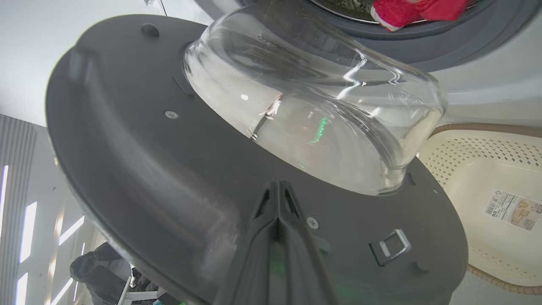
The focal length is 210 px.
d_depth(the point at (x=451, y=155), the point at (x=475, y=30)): 171 mm
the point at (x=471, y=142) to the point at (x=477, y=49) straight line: 214 mm
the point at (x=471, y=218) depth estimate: 417 mm
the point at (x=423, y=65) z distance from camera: 300 mm
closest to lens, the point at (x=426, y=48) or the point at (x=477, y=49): the point at (x=477, y=49)
